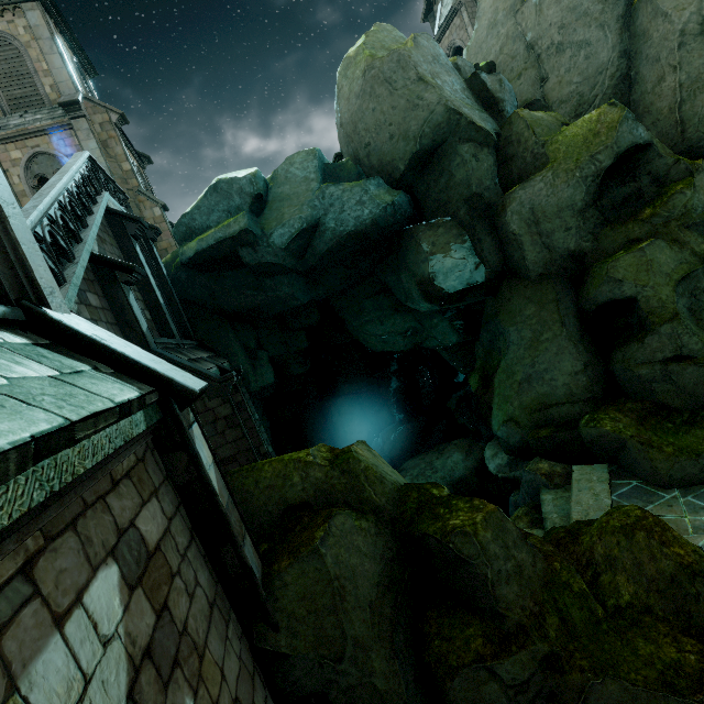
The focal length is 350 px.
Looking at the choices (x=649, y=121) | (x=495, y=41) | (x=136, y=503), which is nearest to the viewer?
(x=136, y=503)

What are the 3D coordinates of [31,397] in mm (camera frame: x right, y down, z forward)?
(-1936, 276, 2125)

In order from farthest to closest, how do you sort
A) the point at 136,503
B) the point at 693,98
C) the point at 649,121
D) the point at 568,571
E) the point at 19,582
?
the point at 649,121 > the point at 693,98 > the point at 568,571 > the point at 136,503 > the point at 19,582

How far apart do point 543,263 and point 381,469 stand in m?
9.12

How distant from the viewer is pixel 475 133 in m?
10.8

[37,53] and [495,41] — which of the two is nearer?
[495,41]

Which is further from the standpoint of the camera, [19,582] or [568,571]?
[568,571]

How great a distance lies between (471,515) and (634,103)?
14.8 meters

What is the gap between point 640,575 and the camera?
448 cm

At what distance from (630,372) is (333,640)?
9712mm

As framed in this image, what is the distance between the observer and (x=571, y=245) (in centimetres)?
1091

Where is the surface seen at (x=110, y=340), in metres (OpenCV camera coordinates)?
(-2.60, -0.12, 3.79)

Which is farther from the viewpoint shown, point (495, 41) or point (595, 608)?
point (495, 41)

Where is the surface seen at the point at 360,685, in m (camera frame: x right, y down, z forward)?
(0.09, 3.83, 4.04)

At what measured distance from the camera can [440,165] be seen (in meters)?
11.5

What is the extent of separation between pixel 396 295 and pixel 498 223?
531cm

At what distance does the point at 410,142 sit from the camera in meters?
11.1

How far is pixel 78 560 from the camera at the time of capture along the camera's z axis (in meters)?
2.04

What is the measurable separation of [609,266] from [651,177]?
336 cm

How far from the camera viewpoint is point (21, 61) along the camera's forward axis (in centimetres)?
1683

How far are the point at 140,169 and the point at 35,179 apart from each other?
533 centimetres

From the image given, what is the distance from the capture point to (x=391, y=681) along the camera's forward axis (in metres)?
4.12

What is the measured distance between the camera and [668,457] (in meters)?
7.88
